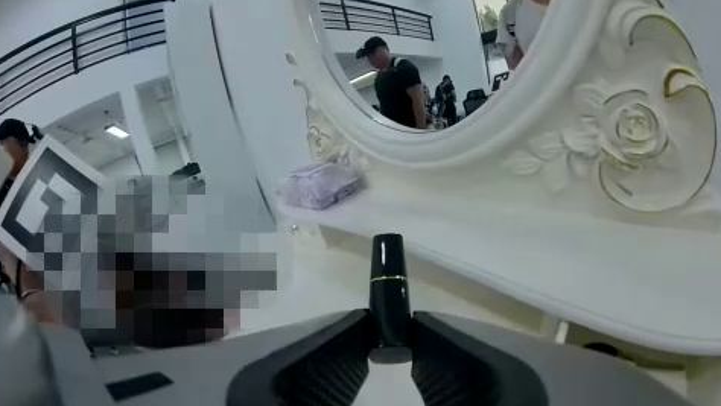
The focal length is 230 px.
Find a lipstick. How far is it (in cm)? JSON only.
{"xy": [388, 283], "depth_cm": 11.5}
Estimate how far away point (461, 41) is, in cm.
373.5
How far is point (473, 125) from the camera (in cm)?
23.9
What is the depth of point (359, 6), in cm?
373.1
